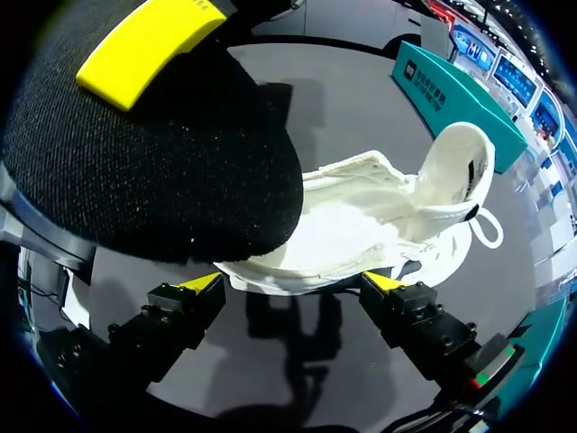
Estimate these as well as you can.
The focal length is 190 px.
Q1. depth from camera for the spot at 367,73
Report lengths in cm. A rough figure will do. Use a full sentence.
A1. The depth of the spot at 367,73 is 43 centimeters.

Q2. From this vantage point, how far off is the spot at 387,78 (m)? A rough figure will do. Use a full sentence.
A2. Looking through the camera, the spot at 387,78 is about 0.43 meters away.

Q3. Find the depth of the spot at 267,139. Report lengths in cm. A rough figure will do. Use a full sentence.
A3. From the viewpoint of this photo, the spot at 267,139 is 8 centimeters away.

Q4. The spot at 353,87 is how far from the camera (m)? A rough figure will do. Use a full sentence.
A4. The spot at 353,87 has a depth from the camera of 0.38 meters.

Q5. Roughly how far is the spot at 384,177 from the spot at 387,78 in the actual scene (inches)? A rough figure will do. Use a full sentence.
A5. Taking depth into account, the spot at 384,177 and the spot at 387,78 are 21 inches apart.

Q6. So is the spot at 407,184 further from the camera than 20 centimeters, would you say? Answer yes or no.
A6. no

